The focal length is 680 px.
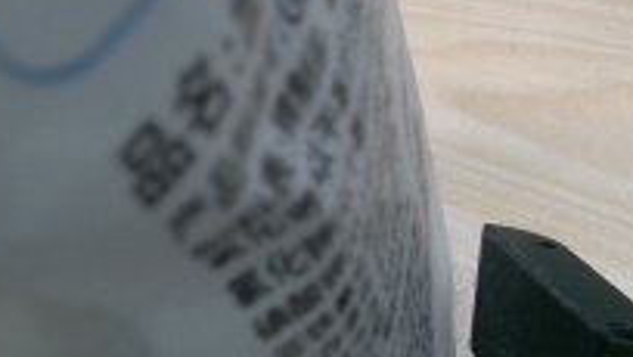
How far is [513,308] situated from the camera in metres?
0.089

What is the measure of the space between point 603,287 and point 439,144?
92mm

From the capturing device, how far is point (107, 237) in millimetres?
37

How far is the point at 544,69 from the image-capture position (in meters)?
0.183

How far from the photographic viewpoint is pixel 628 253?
146 mm

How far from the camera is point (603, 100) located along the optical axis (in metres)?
0.174

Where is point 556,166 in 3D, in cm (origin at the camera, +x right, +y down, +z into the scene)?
(5.6, -0.3, 16.3)

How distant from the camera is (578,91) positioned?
6.96 inches

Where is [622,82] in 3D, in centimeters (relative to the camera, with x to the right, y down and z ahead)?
(7.6, -2.4, 17.7)

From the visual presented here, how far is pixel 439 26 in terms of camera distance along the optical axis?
0.199 m

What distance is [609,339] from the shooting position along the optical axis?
70 mm

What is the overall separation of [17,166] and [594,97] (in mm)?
166

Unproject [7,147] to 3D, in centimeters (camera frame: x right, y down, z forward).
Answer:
(-1.5, -0.2, 3.3)

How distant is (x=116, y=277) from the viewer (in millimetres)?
38
